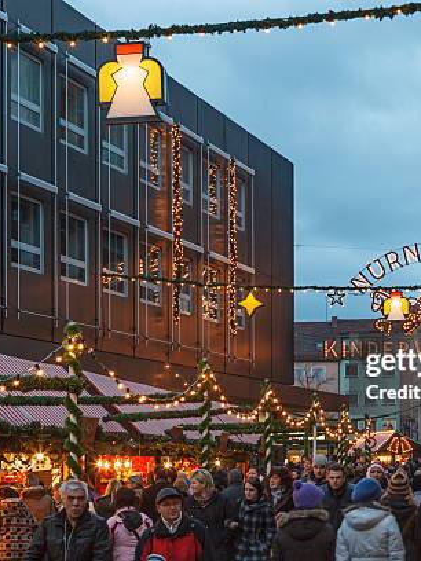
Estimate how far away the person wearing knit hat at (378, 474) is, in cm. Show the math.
Opposite edges: (366, 469), (387, 485)
Real size ≈ 29.5 cm
Size in the image = sqrt((387 - 366)^2 + (485 - 469)^2) = 26 px
Focal length ≈ 1570 px
Distance = focal length * real size / size in the image = 1570 * 29.5 / 26 = 1781.3 cm
